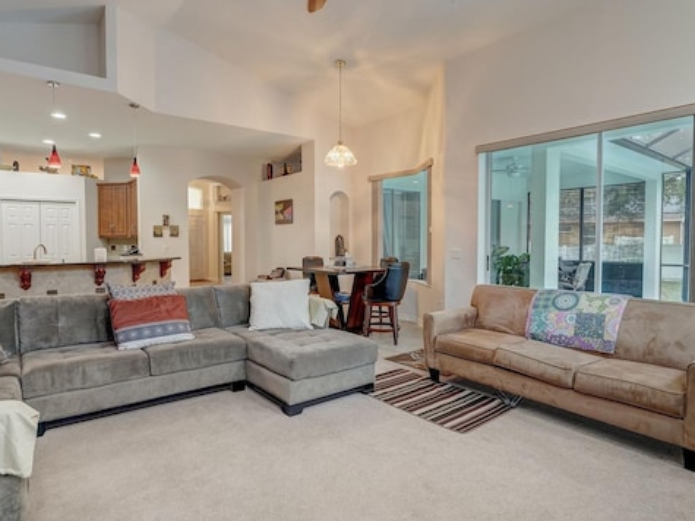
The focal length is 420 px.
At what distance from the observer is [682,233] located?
12.3 ft

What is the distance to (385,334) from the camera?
18.5ft

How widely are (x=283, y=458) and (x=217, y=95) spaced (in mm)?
4897

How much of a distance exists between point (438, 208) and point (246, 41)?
3213 millimetres

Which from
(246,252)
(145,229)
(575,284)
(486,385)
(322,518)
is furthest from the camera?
(246,252)

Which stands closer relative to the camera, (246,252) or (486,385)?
(486,385)

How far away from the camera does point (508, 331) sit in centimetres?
379

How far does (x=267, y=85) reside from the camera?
621 centimetres

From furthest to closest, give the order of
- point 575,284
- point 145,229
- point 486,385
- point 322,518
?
point 145,229, point 575,284, point 486,385, point 322,518

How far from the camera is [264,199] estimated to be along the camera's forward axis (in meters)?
8.26

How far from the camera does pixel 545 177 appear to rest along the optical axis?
186 inches

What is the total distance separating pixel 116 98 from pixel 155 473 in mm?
4112

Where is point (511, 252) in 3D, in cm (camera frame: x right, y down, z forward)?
(186, -10, 500)

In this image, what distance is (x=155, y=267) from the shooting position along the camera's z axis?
5781 millimetres

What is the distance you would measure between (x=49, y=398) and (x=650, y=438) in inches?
152

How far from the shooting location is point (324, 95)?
21.0ft

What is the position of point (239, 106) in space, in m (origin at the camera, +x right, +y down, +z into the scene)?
(-1.57, -2.22, 5.88)

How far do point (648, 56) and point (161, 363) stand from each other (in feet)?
15.2

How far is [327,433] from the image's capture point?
2761mm

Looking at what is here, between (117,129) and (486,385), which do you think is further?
(117,129)

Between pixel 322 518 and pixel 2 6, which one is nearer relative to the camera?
pixel 322 518

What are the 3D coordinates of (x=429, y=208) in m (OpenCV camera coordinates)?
(1.14, -0.74, 6.06)

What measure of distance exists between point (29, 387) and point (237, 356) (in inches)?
55.0
